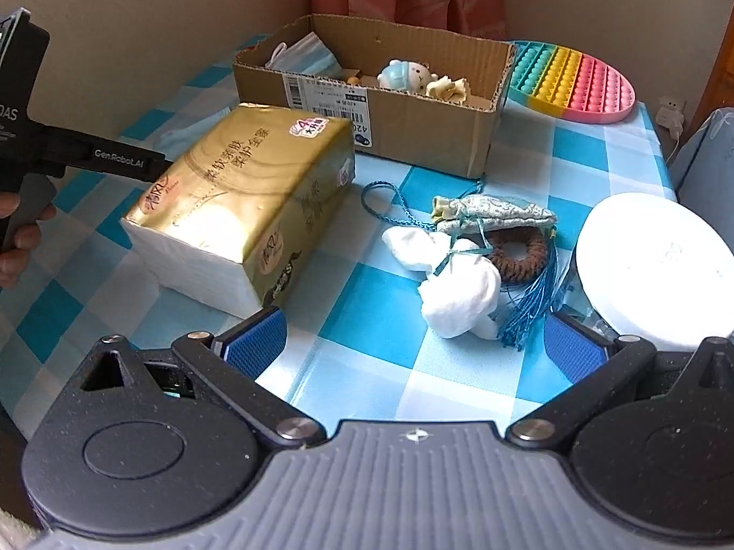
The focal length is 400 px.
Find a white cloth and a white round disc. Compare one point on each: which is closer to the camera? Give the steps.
White cloth: at (458, 298), depth ≈ 18.8 cm
White round disc: at (659, 274), depth ≈ 16.1 cm
Comparison: 16.1 < 18.8
Closer: white round disc
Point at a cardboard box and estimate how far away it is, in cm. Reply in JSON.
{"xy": [440, 136], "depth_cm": 28.7}
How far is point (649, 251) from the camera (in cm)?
17.1
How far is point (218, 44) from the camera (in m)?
0.467
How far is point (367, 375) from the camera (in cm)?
19.5
